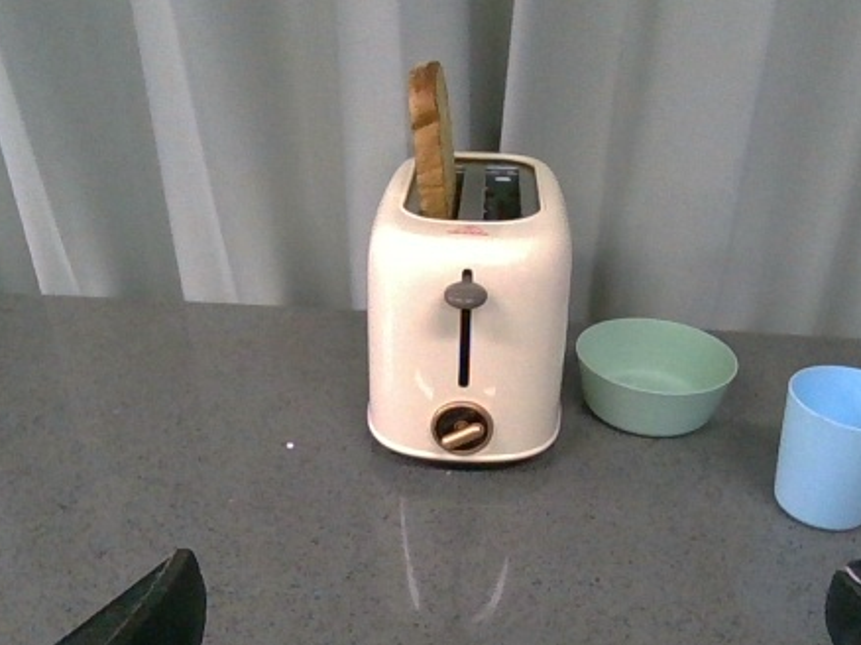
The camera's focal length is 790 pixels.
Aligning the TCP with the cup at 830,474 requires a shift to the right.
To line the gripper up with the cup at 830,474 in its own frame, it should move 22.6 cm right and 19.3 cm down.
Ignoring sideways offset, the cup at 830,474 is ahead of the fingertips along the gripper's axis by 31.0 cm.
